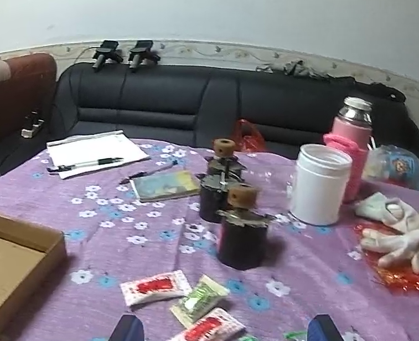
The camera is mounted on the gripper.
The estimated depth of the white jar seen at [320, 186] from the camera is 0.48 metres.
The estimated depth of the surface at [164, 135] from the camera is 1.50 metres.
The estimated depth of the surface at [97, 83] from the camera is 1.59 metres.
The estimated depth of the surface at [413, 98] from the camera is 1.55 metres.
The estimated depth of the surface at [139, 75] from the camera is 1.59 metres.
